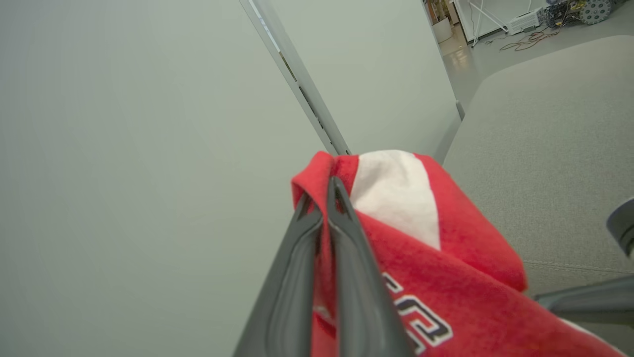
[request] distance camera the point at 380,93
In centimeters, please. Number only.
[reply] 92.3
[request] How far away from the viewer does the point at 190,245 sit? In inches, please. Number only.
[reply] 18.5
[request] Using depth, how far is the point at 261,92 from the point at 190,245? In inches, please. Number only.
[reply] 15.2
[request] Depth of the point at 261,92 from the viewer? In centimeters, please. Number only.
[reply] 60.4
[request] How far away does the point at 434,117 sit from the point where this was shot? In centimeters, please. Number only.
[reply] 118.8
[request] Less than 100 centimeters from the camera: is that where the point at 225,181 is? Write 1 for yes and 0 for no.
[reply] 1
